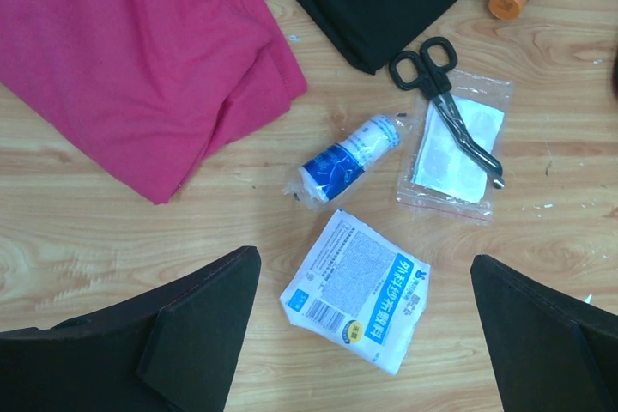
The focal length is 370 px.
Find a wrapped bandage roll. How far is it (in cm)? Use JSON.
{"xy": [346, 158], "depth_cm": 28.1}
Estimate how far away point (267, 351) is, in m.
0.301
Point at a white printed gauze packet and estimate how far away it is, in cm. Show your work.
Pixel: (360, 287)
Edges: (303, 260), (419, 319)
Span in the image = sqrt((419 - 303)^2 + (319 - 260)^2) = 130 px
Physical span ≈ 10.7 cm
Distance = focal length * physical span / span in the image = 370 * 10.7 / 130 = 30.5 cm
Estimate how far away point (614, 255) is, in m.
0.361
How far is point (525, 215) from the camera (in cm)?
34.4
